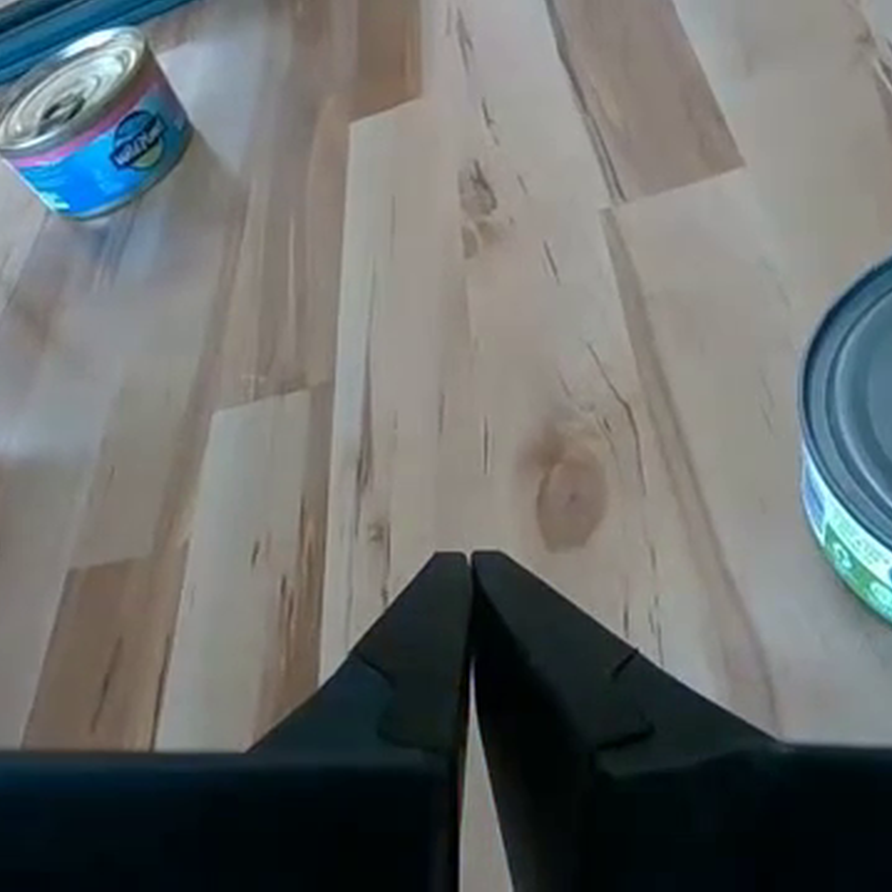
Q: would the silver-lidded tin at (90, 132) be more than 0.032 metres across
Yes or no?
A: yes
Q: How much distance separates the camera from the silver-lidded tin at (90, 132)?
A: 342 millimetres
